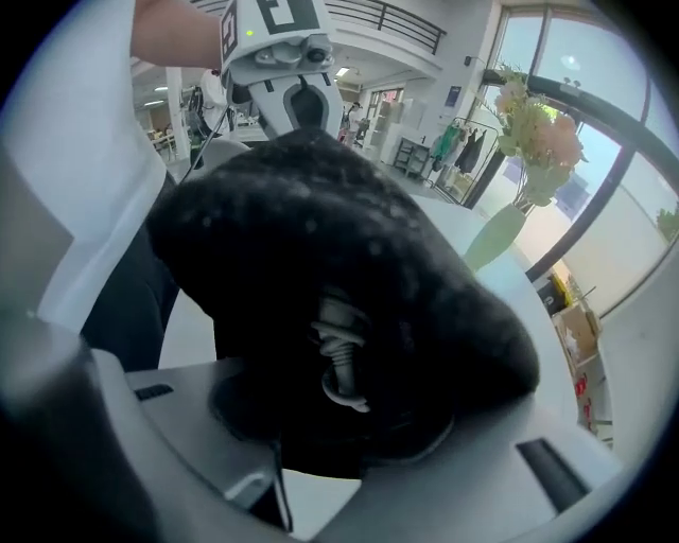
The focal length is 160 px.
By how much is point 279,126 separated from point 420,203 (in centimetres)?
37.4

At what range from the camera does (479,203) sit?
7.098 ft

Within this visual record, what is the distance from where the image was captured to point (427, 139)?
2558mm

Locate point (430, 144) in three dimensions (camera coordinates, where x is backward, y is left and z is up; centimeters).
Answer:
(-252.5, -190.0, 246.6)

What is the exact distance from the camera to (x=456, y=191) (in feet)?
8.38

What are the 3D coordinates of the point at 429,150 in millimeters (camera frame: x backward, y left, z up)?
(-2562, -1871, 2348)

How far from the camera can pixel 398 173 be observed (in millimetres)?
3127

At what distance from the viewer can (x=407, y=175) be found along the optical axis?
10.400 ft

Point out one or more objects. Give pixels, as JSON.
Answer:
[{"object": "bag", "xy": [317, 211]}]

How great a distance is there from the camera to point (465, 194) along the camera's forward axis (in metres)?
2.30

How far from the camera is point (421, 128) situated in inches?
102.35

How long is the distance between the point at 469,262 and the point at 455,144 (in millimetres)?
3238

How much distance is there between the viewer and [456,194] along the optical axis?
2552 mm

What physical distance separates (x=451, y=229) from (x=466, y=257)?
0.09 metres

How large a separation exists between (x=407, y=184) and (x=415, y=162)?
30.06 inches
